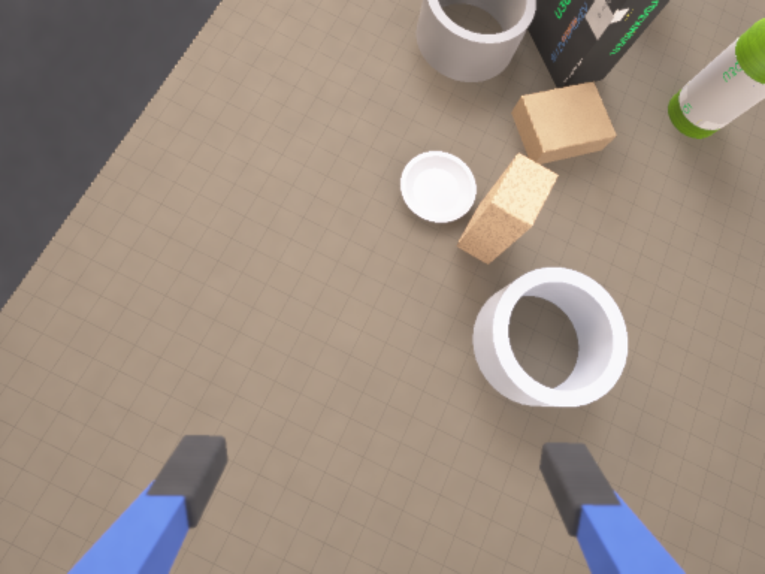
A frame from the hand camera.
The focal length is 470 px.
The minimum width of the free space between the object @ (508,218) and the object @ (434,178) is 0.2 in.
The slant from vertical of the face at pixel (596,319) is 0 degrees.
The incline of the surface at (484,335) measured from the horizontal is 90 degrees.
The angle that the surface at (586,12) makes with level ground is 90 degrees.
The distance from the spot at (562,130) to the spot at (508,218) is 5.5 in.
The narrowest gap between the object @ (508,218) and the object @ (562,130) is 2.2 in.
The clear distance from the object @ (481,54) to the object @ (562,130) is 1.5 in.
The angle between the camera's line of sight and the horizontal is 75 degrees.
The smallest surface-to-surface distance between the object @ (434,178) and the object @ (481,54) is 3.1 in.
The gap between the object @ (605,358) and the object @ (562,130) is 4.1 in.
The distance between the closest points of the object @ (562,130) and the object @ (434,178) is 2.3 in.
